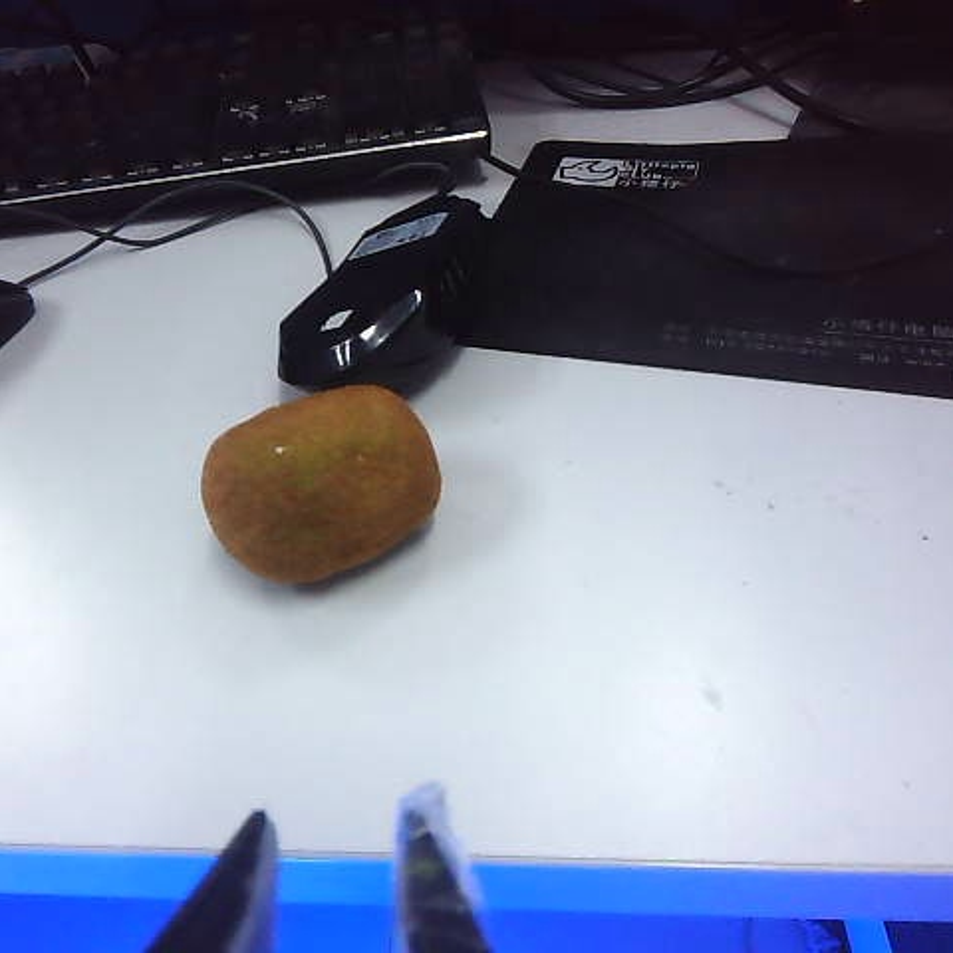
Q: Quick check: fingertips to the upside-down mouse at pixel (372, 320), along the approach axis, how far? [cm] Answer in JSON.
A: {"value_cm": 23.5}
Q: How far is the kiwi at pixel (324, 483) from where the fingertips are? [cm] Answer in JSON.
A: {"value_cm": 16.3}
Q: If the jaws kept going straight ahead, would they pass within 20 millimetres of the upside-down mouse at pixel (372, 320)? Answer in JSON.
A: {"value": false}
